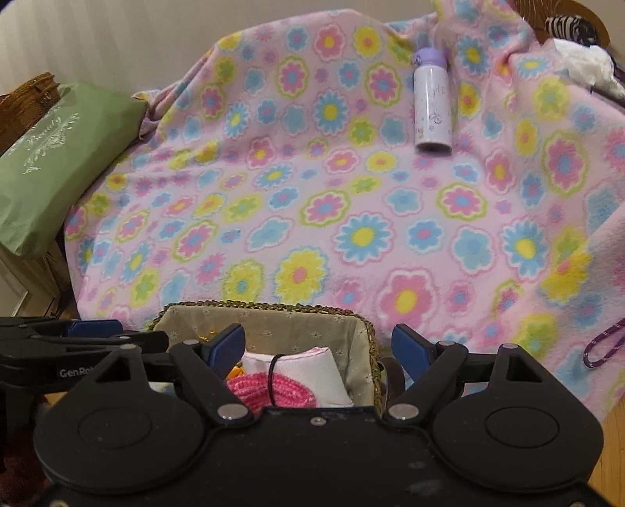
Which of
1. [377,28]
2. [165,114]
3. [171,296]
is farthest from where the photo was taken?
[165,114]

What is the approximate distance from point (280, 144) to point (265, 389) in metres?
0.451

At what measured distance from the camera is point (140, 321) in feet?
1.053

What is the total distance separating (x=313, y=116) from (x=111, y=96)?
52.0 centimetres

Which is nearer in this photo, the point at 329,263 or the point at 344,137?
the point at 329,263

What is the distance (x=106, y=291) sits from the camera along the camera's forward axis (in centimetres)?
35.8

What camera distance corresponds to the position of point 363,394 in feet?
0.667

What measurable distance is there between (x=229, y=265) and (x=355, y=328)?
0.532ft

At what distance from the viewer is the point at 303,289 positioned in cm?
29.1

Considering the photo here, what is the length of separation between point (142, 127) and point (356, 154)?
0.513m

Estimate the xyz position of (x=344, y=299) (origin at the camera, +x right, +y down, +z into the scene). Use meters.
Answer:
(0.023, 0.040, 0.278)

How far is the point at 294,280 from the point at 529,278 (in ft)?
0.804

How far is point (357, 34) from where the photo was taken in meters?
0.395

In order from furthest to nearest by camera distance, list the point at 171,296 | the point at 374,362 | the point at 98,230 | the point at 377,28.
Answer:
1. the point at 98,230
2. the point at 377,28
3. the point at 171,296
4. the point at 374,362

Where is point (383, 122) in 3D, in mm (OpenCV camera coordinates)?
(108, -236, 459)

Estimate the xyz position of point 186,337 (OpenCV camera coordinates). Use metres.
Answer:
(-0.155, 0.091, 0.301)

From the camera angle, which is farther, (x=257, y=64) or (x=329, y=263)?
(x=257, y=64)

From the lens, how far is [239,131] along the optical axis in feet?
1.661

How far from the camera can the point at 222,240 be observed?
14.41 inches

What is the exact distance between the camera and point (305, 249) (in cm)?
32.0

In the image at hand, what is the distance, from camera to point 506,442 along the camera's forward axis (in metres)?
0.040

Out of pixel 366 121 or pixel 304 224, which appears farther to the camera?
pixel 366 121

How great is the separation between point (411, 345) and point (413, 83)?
0.491 meters
